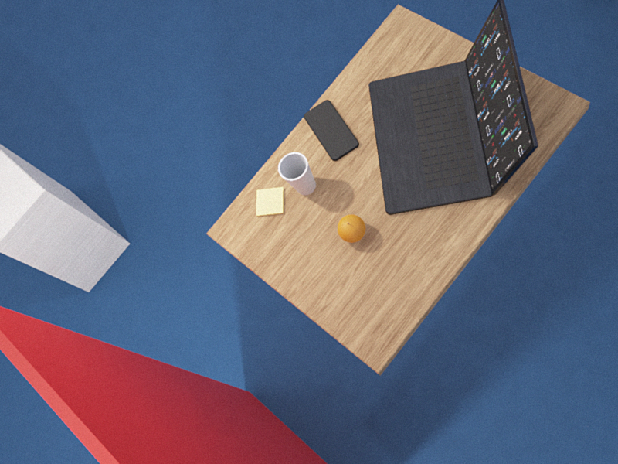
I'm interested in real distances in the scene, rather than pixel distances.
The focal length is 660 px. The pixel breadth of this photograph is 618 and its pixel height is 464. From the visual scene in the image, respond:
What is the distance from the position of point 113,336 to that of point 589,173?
6.166 ft

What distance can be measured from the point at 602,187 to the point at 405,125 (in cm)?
113.1

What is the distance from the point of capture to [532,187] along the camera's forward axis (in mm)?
2370

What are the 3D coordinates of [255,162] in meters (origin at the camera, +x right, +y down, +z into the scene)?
(-0.219, -0.282, 2.712)

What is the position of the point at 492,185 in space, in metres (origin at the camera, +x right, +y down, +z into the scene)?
(0.385, -0.096, 1.395)

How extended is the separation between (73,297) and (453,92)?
1.871 metres

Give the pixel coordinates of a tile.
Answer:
(269, 202)

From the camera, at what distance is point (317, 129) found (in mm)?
1573

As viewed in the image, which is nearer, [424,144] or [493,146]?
[493,146]

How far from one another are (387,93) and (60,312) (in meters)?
1.795

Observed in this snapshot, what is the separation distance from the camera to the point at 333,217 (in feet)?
4.900

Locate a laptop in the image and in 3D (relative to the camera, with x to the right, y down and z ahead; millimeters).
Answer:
(454, 124), at (324, -238, 1477)

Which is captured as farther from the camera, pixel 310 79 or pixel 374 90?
pixel 310 79

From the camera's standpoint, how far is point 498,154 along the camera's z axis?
136.0 centimetres

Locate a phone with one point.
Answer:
(331,130)

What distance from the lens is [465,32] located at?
104.63 inches

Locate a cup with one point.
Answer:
(294, 170)

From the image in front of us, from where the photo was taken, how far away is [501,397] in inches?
85.10

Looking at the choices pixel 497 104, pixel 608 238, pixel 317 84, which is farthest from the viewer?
pixel 317 84

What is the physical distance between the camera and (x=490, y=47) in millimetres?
1385

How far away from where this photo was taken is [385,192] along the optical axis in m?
1.467
